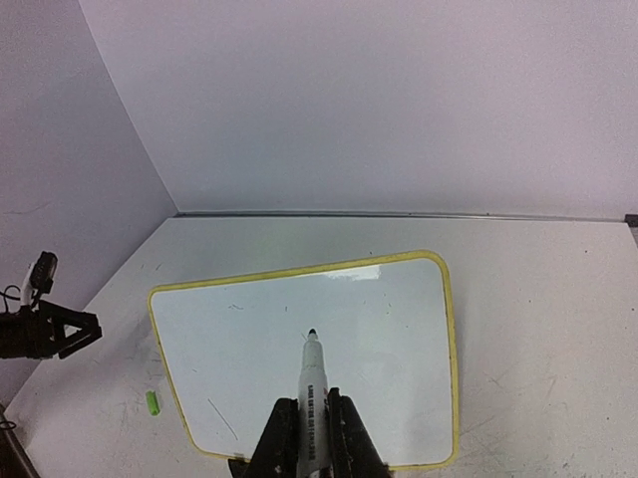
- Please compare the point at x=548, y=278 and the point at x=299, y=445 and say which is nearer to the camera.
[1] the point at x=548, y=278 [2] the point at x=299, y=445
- 2
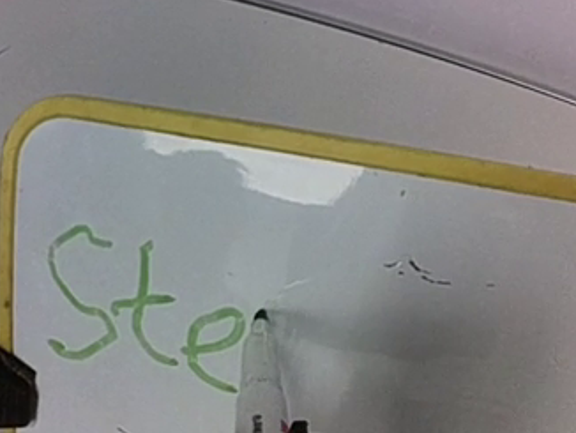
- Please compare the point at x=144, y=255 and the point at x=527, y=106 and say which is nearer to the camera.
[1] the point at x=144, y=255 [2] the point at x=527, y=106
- 1
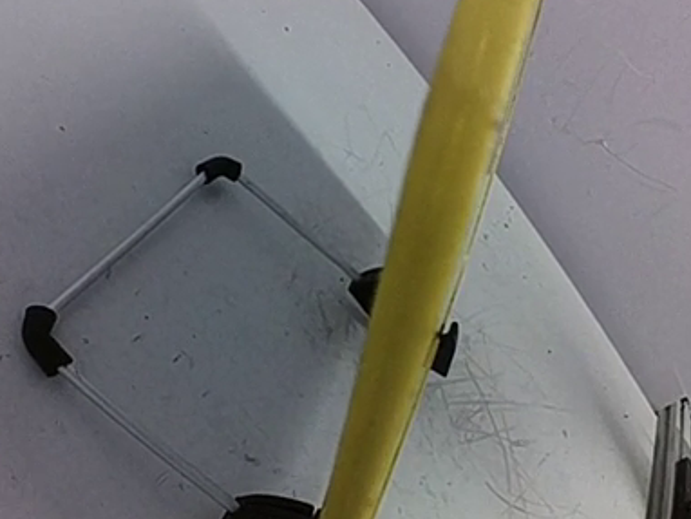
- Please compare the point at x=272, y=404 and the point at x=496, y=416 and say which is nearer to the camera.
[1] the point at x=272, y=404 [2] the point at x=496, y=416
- 1
